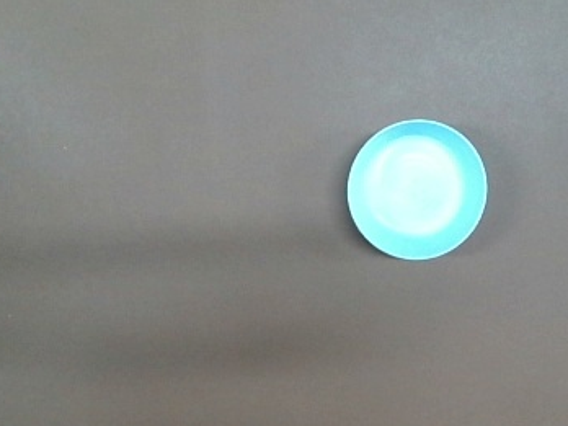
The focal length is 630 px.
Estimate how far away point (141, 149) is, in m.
0.592
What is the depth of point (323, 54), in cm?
56.5
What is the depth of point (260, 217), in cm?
60.2
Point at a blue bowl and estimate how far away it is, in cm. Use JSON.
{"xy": [418, 173], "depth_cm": 57.9}
